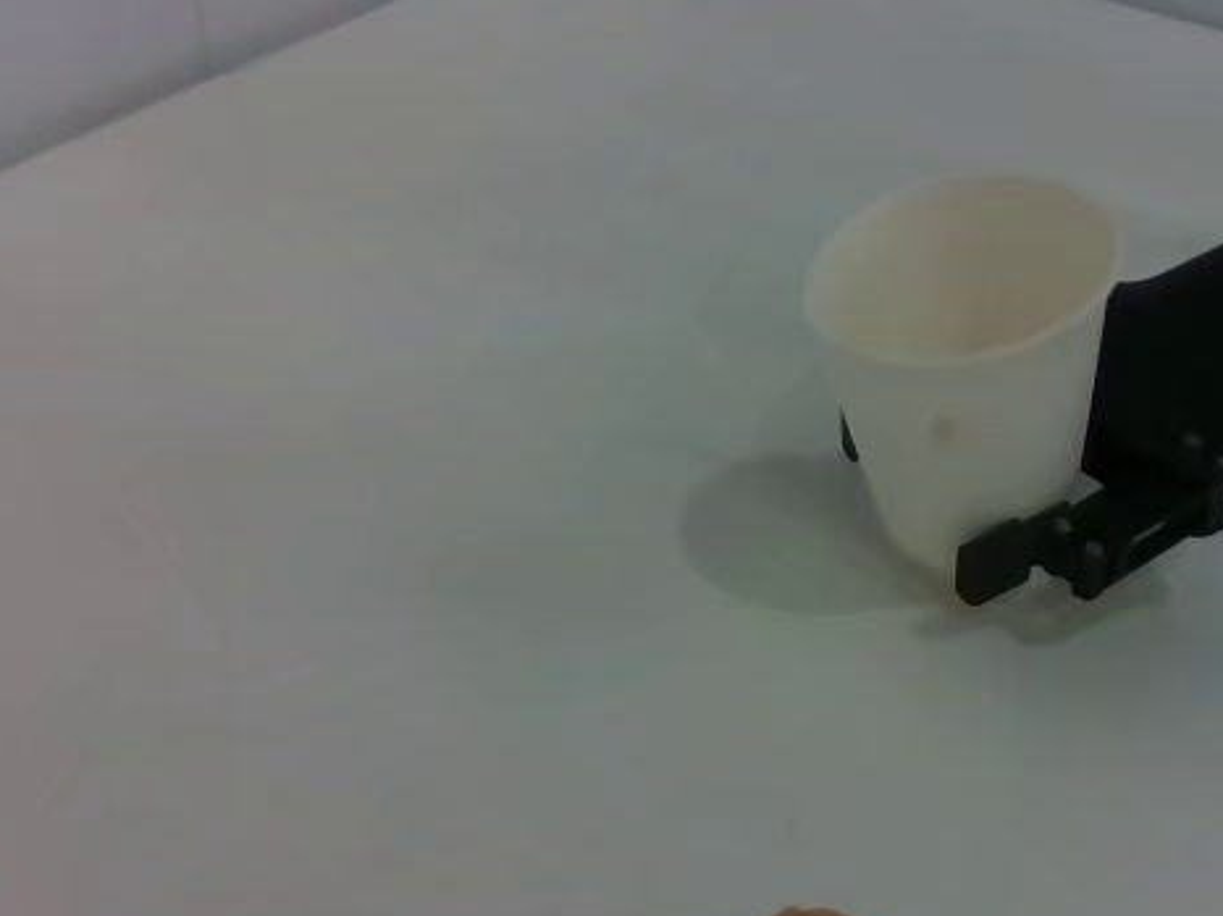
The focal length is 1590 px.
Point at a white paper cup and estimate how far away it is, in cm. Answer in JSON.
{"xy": [956, 300], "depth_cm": 39.8}
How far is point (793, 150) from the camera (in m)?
0.643
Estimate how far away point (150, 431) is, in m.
0.434
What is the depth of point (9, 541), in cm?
39.2
